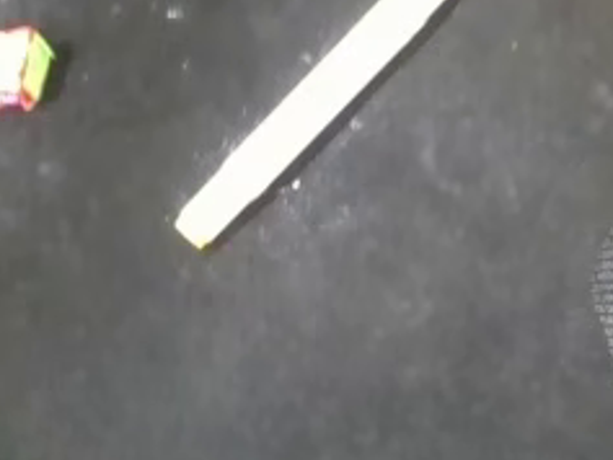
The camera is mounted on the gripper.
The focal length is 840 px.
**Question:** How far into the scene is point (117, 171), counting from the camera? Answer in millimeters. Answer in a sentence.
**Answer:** Point (117, 171) has a depth from the camera of 347 mm.

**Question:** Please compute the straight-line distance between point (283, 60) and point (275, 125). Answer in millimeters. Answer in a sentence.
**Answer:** The distance from point (283, 60) to point (275, 125) is 32 mm.

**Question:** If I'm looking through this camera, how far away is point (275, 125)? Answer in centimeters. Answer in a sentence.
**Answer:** Point (275, 125) is at a depth of 33.2 cm.

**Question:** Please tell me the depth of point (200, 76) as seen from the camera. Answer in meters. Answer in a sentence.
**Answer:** The estimated depth of point (200, 76) from the camera is 0.354 m.

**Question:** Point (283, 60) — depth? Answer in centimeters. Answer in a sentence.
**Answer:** Along the camera's viewing axis, point (283, 60) is 34.7 cm out.

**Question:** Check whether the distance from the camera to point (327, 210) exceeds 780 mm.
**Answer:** No

